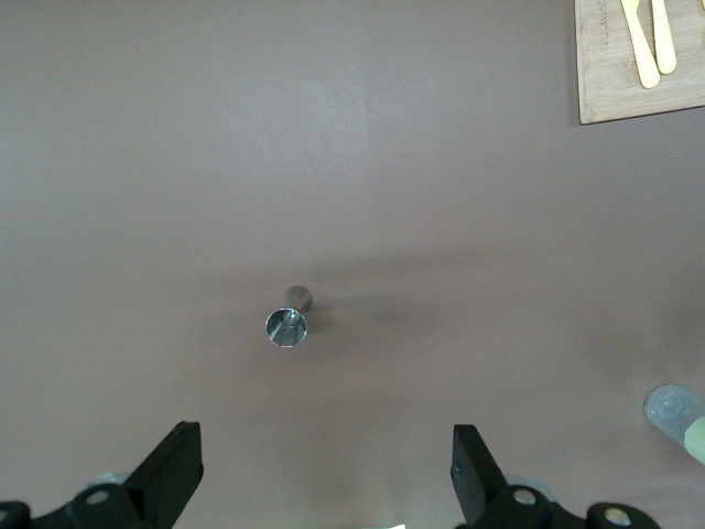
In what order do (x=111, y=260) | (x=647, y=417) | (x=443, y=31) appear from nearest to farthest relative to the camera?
(x=443, y=31), (x=111, y=260), (x=647, y=417)

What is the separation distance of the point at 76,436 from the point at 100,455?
4.5 centimetres

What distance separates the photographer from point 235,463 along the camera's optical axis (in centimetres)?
65.5

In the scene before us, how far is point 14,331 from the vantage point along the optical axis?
59.6 centimetres

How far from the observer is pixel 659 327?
633 millimetres

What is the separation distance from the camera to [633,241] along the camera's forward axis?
60.3 centimetres

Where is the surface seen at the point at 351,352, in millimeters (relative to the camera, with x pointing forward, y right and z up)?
(623, -6, -121)

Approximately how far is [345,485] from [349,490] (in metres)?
0.012

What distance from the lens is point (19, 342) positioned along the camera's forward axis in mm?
599

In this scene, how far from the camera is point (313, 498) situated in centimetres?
67.4

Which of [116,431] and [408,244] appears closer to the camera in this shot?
[408,244]

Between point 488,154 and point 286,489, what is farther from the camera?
point 286,489

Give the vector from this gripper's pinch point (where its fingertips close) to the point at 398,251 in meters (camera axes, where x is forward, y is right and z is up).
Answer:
(0.429, 0.068, 0.086)

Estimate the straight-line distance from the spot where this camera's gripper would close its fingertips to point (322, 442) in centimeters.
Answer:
53.2

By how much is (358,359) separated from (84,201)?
1.419ft

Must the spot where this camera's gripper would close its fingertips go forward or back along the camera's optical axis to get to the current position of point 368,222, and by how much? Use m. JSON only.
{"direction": "forward", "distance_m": 0.419}

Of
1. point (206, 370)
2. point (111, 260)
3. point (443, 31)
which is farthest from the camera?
point (206, 370)

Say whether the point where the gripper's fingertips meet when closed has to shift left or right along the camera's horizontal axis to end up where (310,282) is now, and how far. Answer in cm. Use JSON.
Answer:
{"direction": "left", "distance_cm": 5.4}

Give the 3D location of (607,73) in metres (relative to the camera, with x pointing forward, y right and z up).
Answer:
(0.535, 0.318, 0.248)

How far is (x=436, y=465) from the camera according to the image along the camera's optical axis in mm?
670

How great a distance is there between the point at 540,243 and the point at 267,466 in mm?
529

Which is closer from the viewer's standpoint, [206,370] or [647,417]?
[206,370]

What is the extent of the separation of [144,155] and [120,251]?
135 mm

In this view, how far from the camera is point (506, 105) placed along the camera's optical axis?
1.827 feet

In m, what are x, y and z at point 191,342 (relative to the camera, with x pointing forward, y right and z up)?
(0.610, -0.237, -0.105)

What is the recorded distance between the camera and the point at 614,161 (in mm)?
577

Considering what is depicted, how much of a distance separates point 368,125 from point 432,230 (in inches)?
6.51
